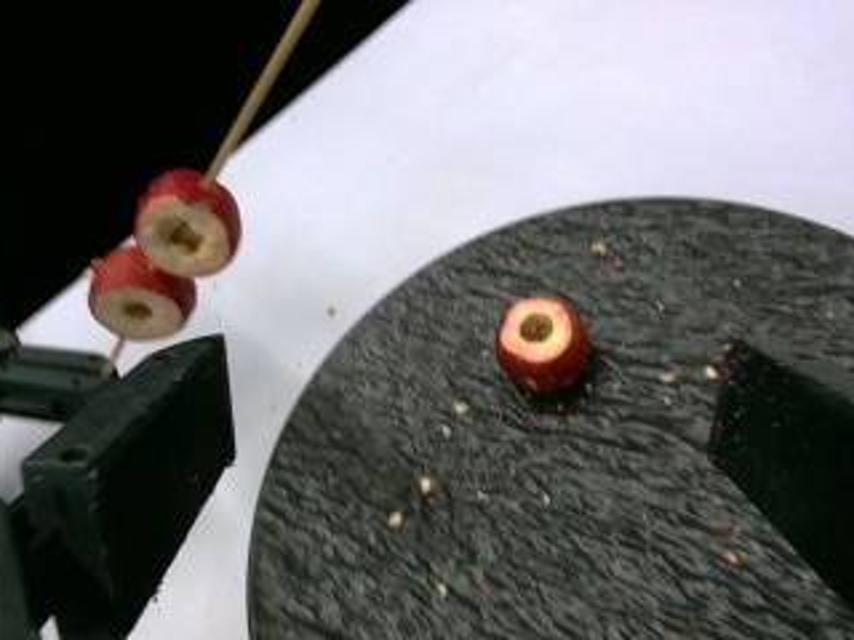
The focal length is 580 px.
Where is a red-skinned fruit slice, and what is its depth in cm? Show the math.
Pixel: (188, 225)
Edge pixels: (186, 169), (186, 273)
Apparent size = 273 - 169 = 104 px
Actual size ≈ 3.0 cm
Distance = focal length * actual size / apparent size = 580 * 3.0 / 104 = 16.7 cm
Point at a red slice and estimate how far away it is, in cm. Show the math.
Pixel: (142, 300)
Edge pixels: (95, 271), (182, 324)
Apparent size = sqrt((182 - 95)^2 + (324 - 271)^2) = 102 px
Actual size ≈ 3.0 cm
Distance = focal length * actual size / apparent size = 580 * 3.0 / 102 = 17.1 cm
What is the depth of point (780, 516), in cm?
7.9
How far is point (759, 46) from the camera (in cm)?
27.3
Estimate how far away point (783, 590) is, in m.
0.129
